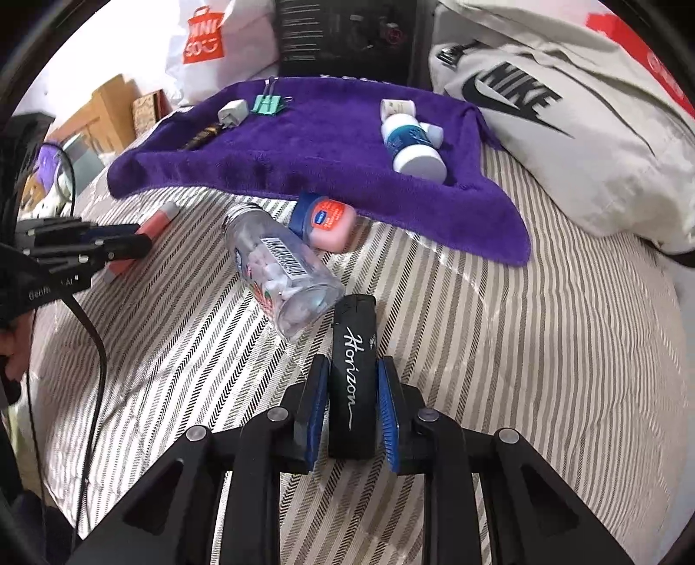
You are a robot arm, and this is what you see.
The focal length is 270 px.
what depth is the surface at (573, 216) at
Round it.
Answer: 19 cm
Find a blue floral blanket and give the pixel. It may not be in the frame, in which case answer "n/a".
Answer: n/a
At which pixel can you see a black case, and how far away, in centimeters? It may not be in the frame, in which case answer "n/a".
Answer: (353, 373), 11 cm
Depth-wise, the small pink jar or the surface at (317, 99): which comes first? It may not be in the frame, in which case answer "n/a".
Answer: The small pink jar
